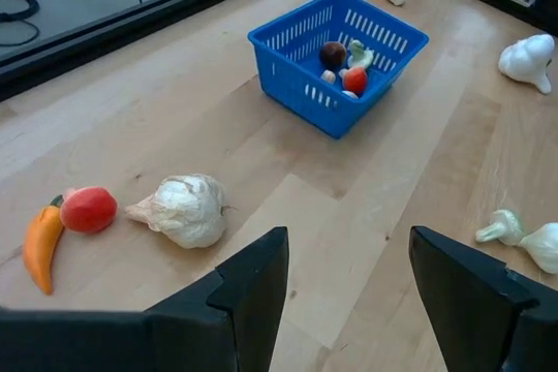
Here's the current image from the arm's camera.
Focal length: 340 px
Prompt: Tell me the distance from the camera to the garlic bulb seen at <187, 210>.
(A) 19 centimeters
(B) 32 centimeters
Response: (A) 19 centimeters

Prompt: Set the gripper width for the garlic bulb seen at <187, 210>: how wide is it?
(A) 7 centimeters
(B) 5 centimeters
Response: (B) 5 centimeters

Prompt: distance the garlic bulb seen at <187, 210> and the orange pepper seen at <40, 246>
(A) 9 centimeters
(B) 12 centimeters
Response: (A) 9 centimeters

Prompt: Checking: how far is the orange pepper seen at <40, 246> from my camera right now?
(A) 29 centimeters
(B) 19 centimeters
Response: (B) 19 centimeters

